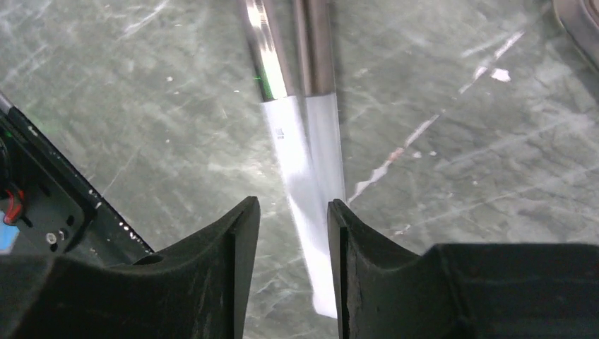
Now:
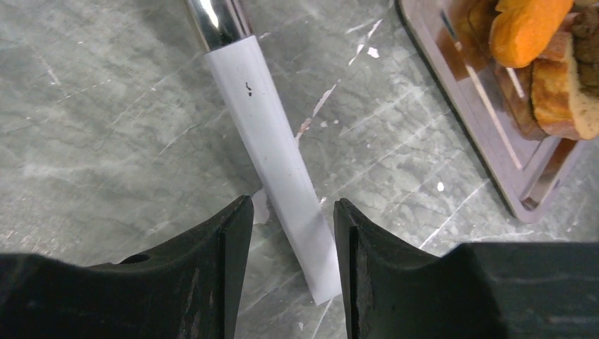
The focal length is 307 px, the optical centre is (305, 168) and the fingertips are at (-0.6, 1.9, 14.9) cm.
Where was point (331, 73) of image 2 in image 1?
[434, 102]
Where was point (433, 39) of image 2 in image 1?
out of view
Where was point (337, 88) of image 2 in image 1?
[441, 118]
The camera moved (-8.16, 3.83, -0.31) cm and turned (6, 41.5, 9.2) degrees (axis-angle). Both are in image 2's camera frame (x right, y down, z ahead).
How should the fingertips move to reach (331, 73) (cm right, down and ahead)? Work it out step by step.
Match in image 1: (434, 102)
Lens distortion: small
With the camera's turn undone = (434, 102) rotated by (-6, -41.5, -9.2) degrees = (192, 136)
Disparity in x = 192 - 331 = -139 px
Pixels from centre = 192 - 305 = -113 px
Depth = (focal length · move right - pixels from centre · move ahead) / disparity = (307 · (-8.16) - (-113) · (-0.31)) / (-139) = (-2505.12 - 35.03) / (-139) = -2540.15 / (-139) = 18.3 cm
Right of the camera = (x - centre x) · depth / focal length = (331 - 305) · 18.3 / 307 = 1.5 cm
Down from the camera = (y - centre y) · depth / focal length = (73 - 168) · 18.3 / 307 = -5.7 cm
Offset = (right, down, depth) - fingertips = (1.5, -5.7, 18.3) - (-0.6, 1.9, 14.9) = (2.1, -7.6, 3.4) cm
Between the fingers? no
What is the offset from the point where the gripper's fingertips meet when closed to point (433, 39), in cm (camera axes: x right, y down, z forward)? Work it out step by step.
Match in image 1: out of view, so can't triangulate
Depth ≈ 20.5 cm
Right of the camera = (x - centre x) · depth / focal length = (433 - 305) · 20.5 / 307 = 8.5 cm
Down from the camera = (y - centre y) · depth / focal length = (39 - 168) · 20.5 / 307 = -8.6 cm
Offset = (right, down, depth) - fingertips = (8.5, -8.6, 20.5) - (-0.6, 1.9, 14.9) = (9.1, -10.5, 5.6) cm
Between the fingers? no
